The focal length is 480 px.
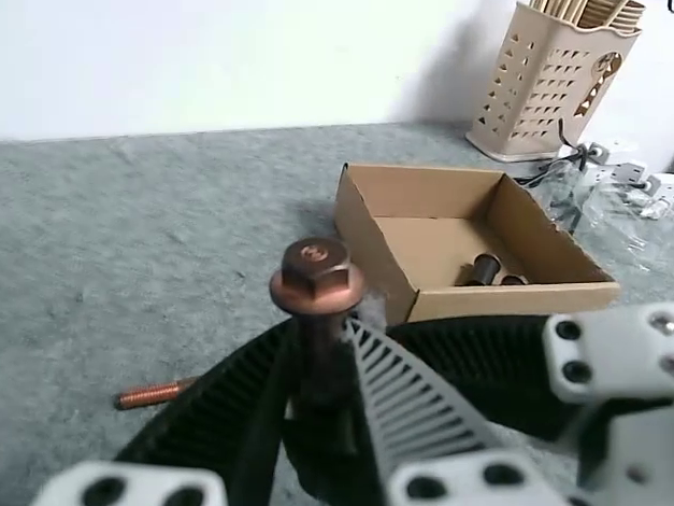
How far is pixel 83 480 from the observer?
7.3 cm

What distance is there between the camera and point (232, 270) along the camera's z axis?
0.38 m

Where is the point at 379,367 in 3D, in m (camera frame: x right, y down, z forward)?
(0.009, 0.025, 0.105)

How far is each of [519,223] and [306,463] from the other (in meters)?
0.38

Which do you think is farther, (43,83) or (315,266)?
(43,83)

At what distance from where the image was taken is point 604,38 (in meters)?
0.60

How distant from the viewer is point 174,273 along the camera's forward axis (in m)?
0.36

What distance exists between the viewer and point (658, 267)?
1.632ft

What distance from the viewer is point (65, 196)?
0.41 m

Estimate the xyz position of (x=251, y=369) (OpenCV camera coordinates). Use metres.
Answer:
(-0.019, 0.026, 0.107)

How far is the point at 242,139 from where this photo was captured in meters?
0.55

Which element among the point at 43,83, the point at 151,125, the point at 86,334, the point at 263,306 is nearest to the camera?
the point at 86,334

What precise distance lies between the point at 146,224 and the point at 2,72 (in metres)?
0.21

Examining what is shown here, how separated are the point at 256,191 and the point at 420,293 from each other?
0.23 metres

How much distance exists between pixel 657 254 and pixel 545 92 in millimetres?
238

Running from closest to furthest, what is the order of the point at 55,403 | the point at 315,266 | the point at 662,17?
the point at 315,266 → the point at 55,403 → the point at 662,17

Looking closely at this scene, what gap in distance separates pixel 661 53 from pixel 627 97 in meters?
0.08

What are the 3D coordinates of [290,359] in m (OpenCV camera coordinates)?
(-0.011, 0.025, 0.114)

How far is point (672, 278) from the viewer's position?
486 millimetres

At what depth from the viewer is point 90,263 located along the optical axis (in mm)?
359

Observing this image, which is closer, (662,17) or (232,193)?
(232,193)

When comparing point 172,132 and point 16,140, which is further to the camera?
point 172,132

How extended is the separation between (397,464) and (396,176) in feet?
1.27
